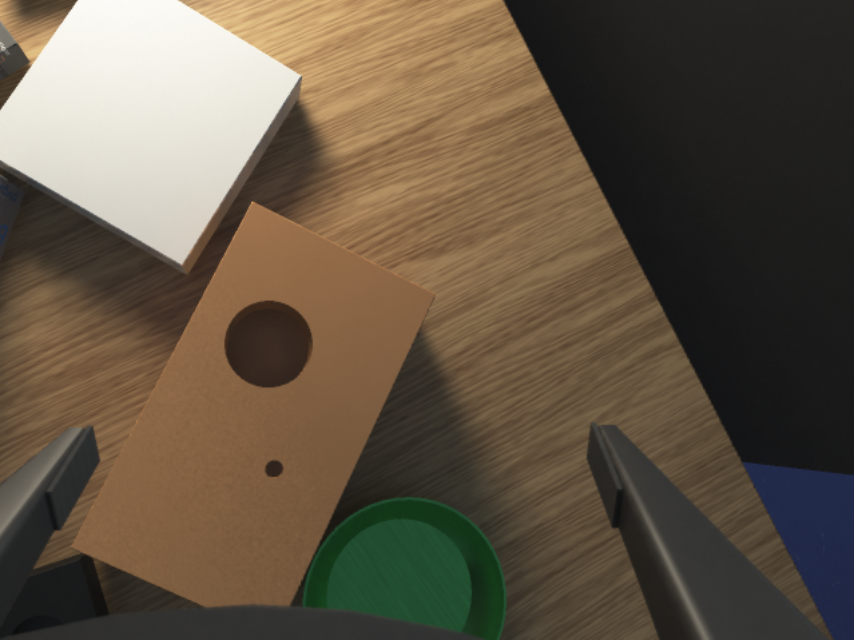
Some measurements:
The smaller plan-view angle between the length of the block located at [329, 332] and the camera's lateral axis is 65 degrees.
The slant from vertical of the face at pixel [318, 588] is 43 degrees.
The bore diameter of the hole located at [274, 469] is 1 centimeter.
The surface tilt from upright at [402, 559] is 90 degrees.
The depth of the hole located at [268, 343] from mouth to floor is 4 centimeters.
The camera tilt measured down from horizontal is 77 degrees.
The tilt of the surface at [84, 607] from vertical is 89 degrees.
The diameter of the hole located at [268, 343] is 5 centimeters.
